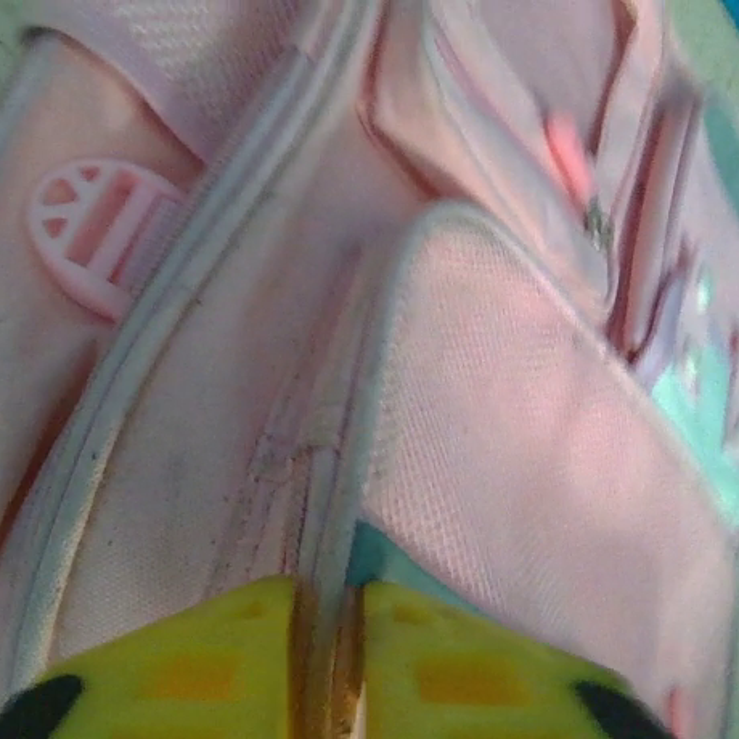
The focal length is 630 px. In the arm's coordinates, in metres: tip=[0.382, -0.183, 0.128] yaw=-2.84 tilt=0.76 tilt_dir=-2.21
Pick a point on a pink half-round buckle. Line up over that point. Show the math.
Pink half-round buckle: at (102, 212)
Spot straight below the gripper: (326, 614)
Offset right in the image ≈ -0.005 m
Offset up in the image ≈ 0.073 m
Image right, in the arm's axes = (cos(yaw), sin(yaw)) = (cos(-2.84), sin(-2.84)) = (-0.955, -0.297)
Image up, in the arm's axes = (-sin(yaw), cos(yaw)) = (0.297, -0.955)
Move = offset right · image right + offset up · image up = -0.005 · (-0.955, -0.297) + 0.073 · (0.297, -0.955) = (0.026, -0.068) m
New position = tip + move = (0.382, -0.183) + (0.026, -0.068) = (0.408, -0.251) m
Length of the move = √(0.026² + (-0.068)²) = 0.073 m
Lined up to begin with (within 0.02 m)? 0.073 ≥ 0.02, so no
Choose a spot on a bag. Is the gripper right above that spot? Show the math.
Bag: at (230, 191)
Spot straight below the gripper: (326, 614)
Offset right in the image ≈ 0.020 m, after correcting for the viewing angle (in raw pixels, the point is left of the landing spot)
Offset up in the image ≈ 0.078 m
Image right, in the arm's axes = (cos(yaw), sin(yaw)) = (cos(-2.84), sin(-2.84)) = (-0.955, -0.297)
Image up, in the arm's axes = (-sin(yaw), cos(yaw)) = (0.297, -0.955)
Move = offset right · image right + offset up · image up = 0.020 · (-0.955, -0.297) + 0.078 · (0.297, -0.955) = (0.004, -0.080) m
New position = tip + move = (0.382, -0.183) + (0.004, -0.080) = (0.386, -0.263) m
Length of the move = √(0.004² + (-0.080)²) = 0.080 m
Lined up (within 0.02 m)? 0.080 ≥ 0.02, so no
